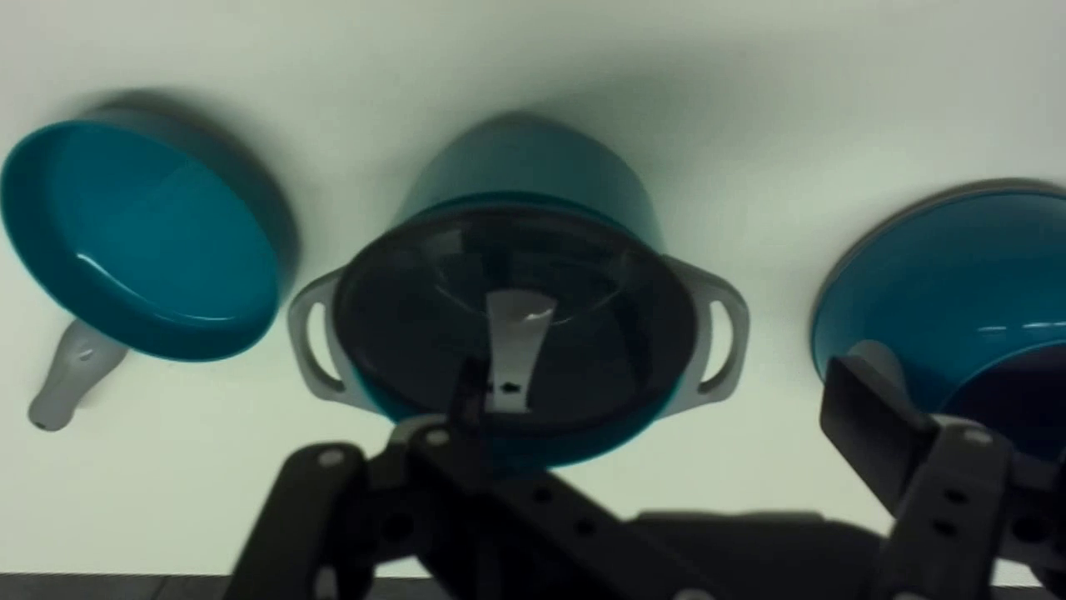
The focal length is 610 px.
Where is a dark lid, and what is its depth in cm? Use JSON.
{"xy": [412, 309], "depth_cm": 19.1}
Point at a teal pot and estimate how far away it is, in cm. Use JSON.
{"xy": [520, 280], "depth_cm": 18.0}
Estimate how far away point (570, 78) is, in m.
0.232
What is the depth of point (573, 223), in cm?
16.6
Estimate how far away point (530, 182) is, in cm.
17.9
